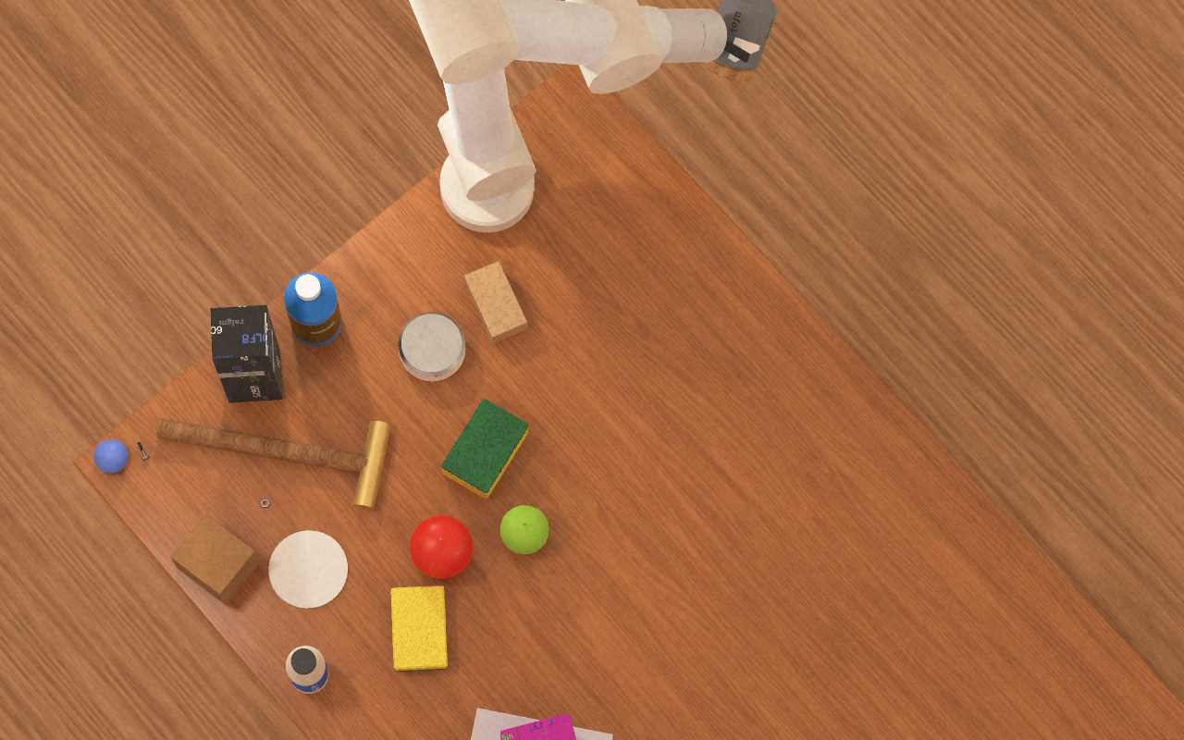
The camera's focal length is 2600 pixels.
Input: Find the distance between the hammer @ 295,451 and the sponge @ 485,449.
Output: 0.24 metres
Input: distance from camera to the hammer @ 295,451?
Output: 3.27 metres
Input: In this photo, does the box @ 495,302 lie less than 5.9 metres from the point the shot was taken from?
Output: yes
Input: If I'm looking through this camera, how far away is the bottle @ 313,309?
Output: 3.21 metres
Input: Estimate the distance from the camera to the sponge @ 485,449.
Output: 3.26 metres
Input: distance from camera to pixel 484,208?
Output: 3.35 metres
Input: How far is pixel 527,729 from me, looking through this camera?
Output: 2.98 metres
